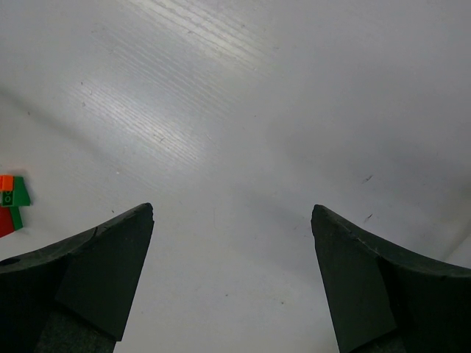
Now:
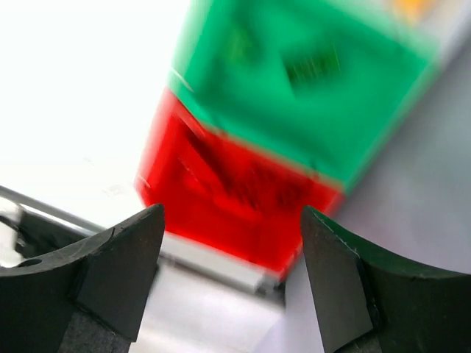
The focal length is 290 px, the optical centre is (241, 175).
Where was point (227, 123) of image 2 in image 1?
out of view
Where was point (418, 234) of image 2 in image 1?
out of view
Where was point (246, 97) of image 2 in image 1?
out of view
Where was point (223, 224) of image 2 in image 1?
out of view
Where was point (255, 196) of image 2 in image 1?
out of view
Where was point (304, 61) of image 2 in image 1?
out of view
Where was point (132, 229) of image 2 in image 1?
on the gripper
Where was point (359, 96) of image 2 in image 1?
out of view
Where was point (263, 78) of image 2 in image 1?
out of view
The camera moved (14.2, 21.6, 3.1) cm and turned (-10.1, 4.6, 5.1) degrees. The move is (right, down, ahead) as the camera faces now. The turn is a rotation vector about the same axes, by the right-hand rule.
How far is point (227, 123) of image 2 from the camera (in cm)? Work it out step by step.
Match in image 1: out of view, so can't triangulate
Depth by eye ≈ 25.1 cm
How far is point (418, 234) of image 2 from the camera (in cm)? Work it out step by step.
Match in image 1: out of view, so can't triangulate
Depth by eye ≈ 26.3 cm
